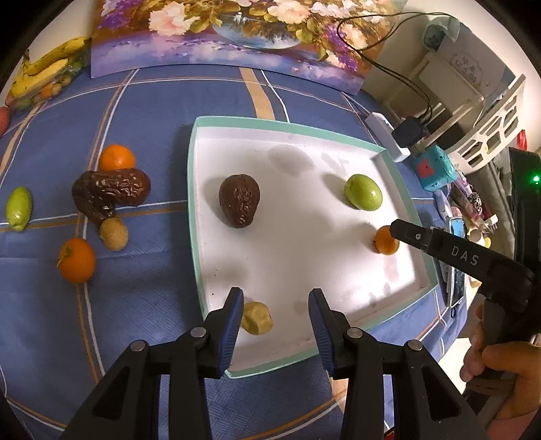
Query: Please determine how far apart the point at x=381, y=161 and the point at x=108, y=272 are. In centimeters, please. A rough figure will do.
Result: About 38 centimeters.
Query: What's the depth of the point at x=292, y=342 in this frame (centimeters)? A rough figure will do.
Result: About 16 centimeters.
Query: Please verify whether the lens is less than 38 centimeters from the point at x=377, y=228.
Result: Yes.
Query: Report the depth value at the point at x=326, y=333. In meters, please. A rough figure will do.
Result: About 0.08 meters.
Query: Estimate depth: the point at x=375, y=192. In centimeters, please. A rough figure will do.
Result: About 21 centimeters.
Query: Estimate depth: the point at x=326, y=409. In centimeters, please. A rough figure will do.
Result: About 14 centimeters.
